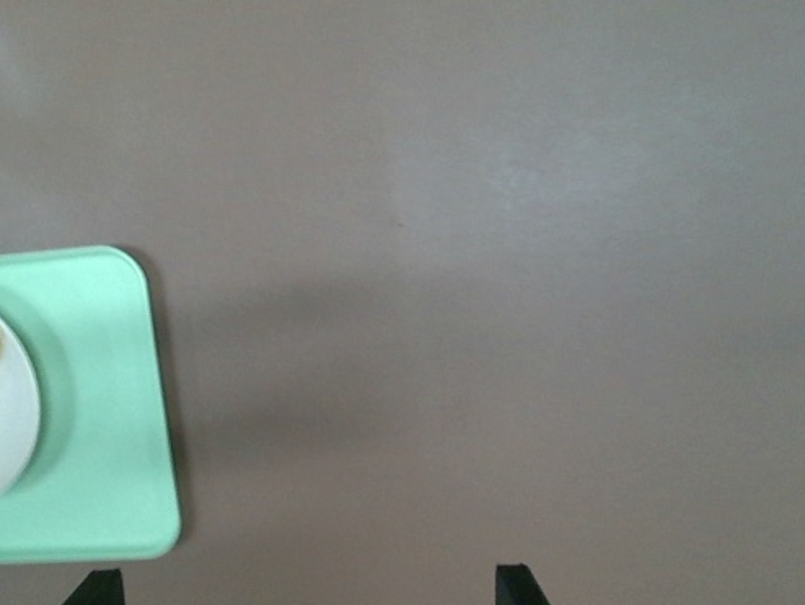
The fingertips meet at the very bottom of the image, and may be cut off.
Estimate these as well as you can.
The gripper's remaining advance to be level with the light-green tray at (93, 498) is 372 mm.
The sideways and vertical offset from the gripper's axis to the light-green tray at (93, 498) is 210 mm left and 115 mm down.
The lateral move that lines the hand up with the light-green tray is 210 mm left.
